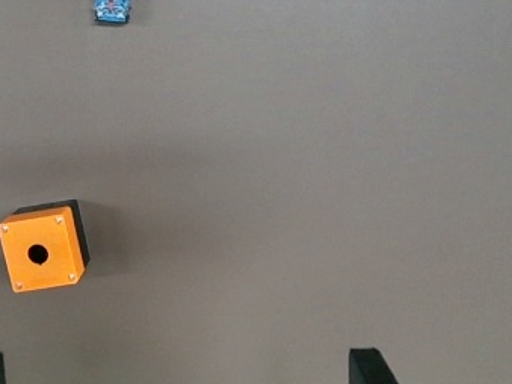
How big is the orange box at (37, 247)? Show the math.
Real size ≈ 8.5 cm
Edges: (5, 254), (85, 239)
Size in the image = √((85 - 5)² + (254 - 239)²) = 81 px
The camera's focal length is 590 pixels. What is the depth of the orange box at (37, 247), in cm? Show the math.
Distance from the camera = focal length × real size / size in the image = 590 × 8.5 / 81 = 61.9 cm
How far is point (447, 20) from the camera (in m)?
0.631
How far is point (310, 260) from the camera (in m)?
0.682
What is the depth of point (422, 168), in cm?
66.1
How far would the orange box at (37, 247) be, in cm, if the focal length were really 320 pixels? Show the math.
Distance from the camera = focal length × real size / size in the image = 320 × 8.5 / 81 = 33.6 cm
